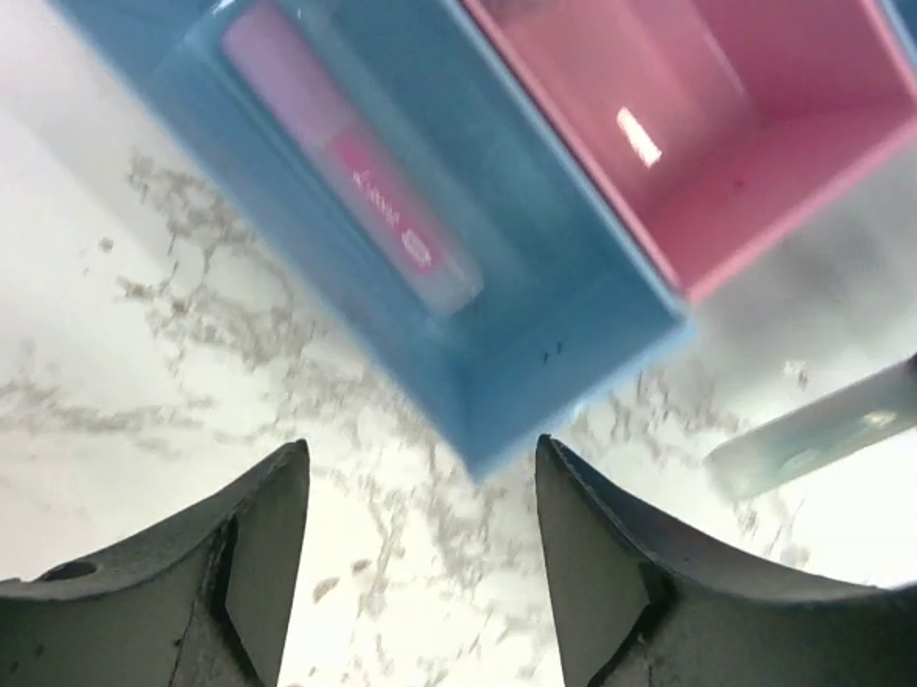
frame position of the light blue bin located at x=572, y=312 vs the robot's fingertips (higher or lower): higher
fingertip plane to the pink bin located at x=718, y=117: 126 millimeters
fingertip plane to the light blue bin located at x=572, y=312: 75 millimeters
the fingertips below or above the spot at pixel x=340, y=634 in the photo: above
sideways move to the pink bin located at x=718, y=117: right: 105 millimeters
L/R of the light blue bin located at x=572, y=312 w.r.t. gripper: right
